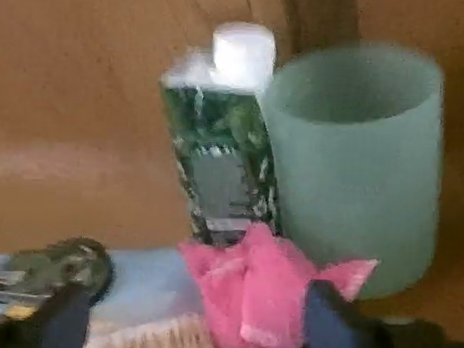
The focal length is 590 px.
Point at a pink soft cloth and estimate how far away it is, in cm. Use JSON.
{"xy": [254, 282], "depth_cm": 23.3}
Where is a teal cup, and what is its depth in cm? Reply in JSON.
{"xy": [355, 176], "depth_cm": 24.1}
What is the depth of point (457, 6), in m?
0.248
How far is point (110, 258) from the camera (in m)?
0.317
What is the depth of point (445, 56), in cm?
26.4
